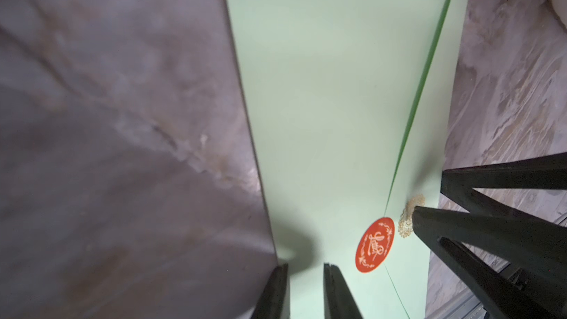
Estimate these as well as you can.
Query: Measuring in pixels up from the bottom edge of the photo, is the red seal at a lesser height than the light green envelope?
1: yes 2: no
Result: 1
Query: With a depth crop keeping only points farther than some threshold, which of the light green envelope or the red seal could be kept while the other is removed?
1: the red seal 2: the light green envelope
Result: 1
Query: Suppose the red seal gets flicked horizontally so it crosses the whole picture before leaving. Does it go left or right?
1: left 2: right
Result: 1
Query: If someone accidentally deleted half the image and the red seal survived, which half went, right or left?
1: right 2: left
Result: 2
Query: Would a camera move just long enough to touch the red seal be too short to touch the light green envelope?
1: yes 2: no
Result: 2
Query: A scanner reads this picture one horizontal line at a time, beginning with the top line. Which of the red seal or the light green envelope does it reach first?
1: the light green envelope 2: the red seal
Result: 1
